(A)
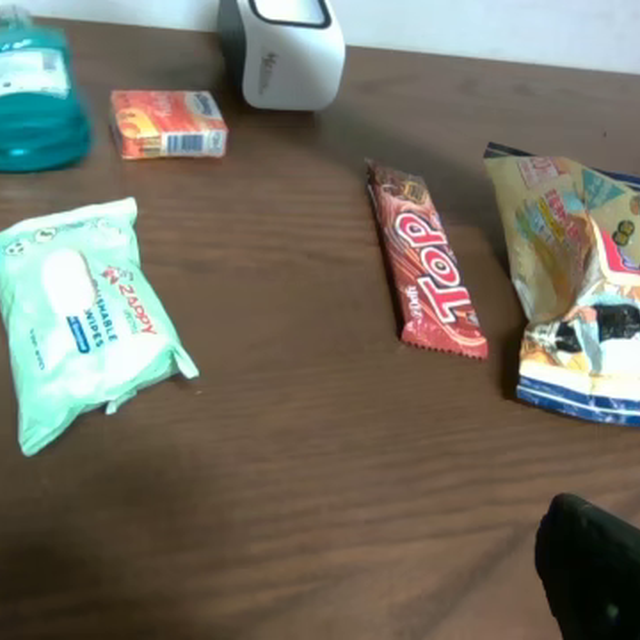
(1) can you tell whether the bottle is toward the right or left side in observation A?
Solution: left
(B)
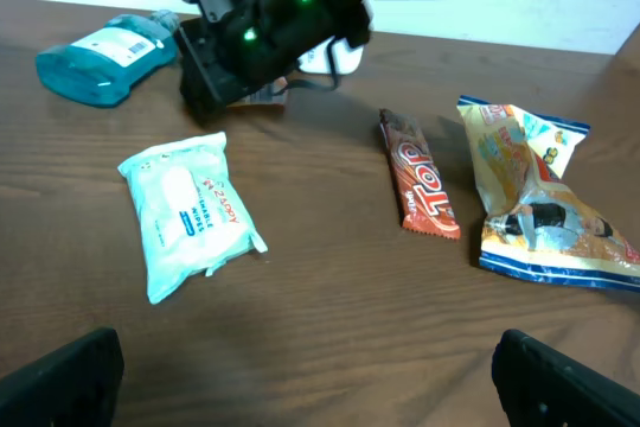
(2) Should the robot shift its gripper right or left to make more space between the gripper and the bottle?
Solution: right
